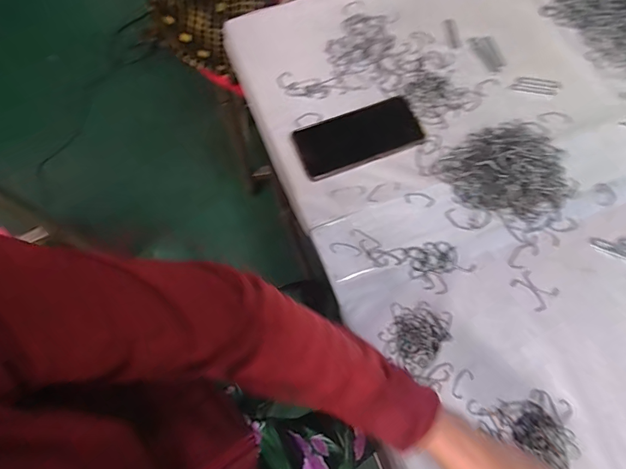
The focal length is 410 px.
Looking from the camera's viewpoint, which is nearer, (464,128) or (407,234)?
(407,234)

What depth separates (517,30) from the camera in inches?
23.81

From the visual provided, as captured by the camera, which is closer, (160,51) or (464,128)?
(464,128)

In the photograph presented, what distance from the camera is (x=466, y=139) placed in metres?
0.54

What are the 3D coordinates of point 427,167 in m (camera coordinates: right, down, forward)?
(0.148, -0.087, 0.525)

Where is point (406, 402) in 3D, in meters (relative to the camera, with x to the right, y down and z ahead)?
(0.072, 0.130, 0.312)

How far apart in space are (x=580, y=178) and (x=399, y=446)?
0.42 meters

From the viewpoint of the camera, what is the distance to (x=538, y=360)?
17.39 inches

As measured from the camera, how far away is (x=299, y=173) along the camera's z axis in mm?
521

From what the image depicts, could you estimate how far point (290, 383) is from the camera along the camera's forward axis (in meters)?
0.32

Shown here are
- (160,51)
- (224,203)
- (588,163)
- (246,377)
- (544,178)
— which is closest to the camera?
(246,377)

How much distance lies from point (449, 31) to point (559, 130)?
214 mm

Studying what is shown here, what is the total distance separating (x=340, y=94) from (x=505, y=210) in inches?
10.56

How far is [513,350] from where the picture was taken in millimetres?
446

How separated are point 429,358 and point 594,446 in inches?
7.13

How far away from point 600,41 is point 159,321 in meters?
0.71

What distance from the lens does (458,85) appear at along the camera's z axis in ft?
1.87

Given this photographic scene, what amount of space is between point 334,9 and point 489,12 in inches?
9.29

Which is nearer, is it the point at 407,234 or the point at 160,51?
the point at 407,234

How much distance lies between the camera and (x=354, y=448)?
2.400 ft

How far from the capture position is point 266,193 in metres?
1.30

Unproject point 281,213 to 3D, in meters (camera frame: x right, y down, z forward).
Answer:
(-0.094, -0.063, 1.225)

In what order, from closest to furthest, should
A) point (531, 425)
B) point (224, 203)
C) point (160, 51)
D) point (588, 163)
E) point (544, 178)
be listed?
1. point (531, 425)
2. point (544, 178)
3. point (588, 163)
4. point (224, 203)
5. point (160, 51)
